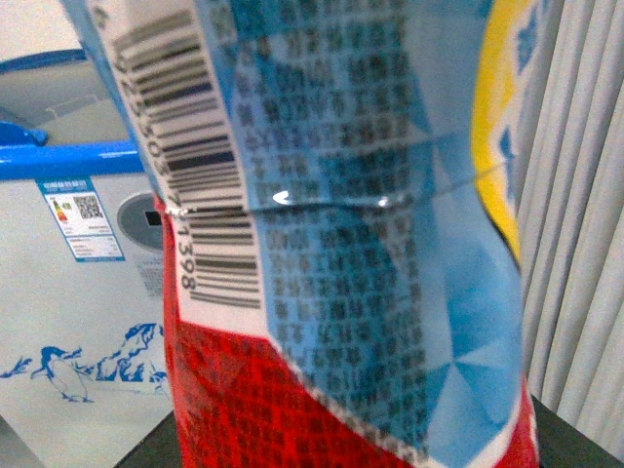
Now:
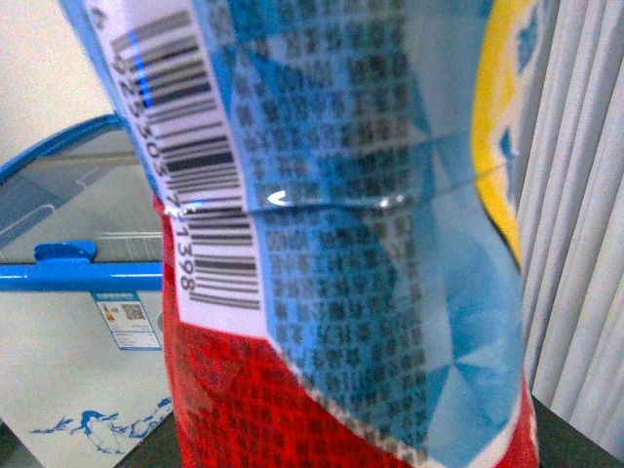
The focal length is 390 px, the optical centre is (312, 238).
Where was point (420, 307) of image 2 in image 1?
moved
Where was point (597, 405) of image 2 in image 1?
[606, 408]
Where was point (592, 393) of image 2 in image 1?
[600, 396]
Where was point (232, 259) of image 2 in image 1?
moved
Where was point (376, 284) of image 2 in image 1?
moved
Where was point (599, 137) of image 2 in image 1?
[605, 138]
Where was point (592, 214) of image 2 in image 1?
[599, 216]
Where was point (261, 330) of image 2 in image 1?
moved
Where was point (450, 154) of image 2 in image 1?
moved
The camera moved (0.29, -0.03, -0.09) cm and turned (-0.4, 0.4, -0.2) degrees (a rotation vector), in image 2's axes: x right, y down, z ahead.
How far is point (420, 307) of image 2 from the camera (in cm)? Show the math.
In image 1: it moved, so can't triangulate
Depth by eye ≈ 6.2 cm
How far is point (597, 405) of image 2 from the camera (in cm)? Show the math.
In image 1: (606, 408)
Lens distortion: small
Without the rotation = (606, 408) rotated by (0.4, -0.4, 0.2) degrees = (600, 405)
Shift in x = 600 - 597 = 3 px, too small to triangulate
Depth by eye ≈ 47.1 cm
